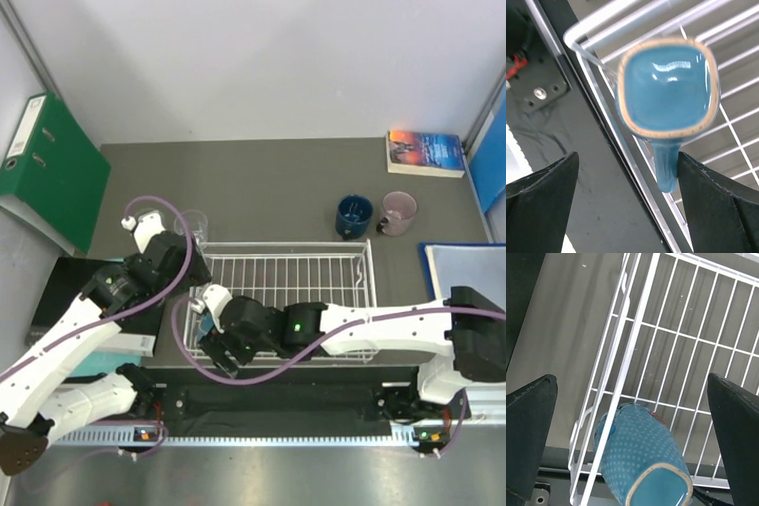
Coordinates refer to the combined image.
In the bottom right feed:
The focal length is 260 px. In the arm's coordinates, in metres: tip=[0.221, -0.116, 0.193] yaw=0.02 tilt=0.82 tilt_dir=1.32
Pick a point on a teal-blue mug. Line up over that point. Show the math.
Teal-blue mug: pixel (642, 456)
Going straight down, the gripper lands at: (593, 350)
Error right in the picture: about 0.023 m
Error up in the picture: about -0.074 m
Picture right, in the arm's axes = (cos(yaw), sin(yaw)) = (cos(0.02), sin(0.02)) = (1.000, 0.020)
Picture up, in the arm's axes = (-sin(yaw), cos(yaw)) = (-0.020, 1.000)
Move = error right * picture right + error up * picture up = 0.023 * (1.000, 0.020) + (-0.074) * (-0.020, 1.000) = (0.024, -0.074) m
Target = tip + move = (0.221, -0.116) + (0.024, -0.074) = (0.245, -0.190) m
Distance to move = sqrt(0.024^2 + (-0.074)^2) = 0.078 m
Lined up to begin with (within 0.02 m)? 0.078 >= 0.02, so no
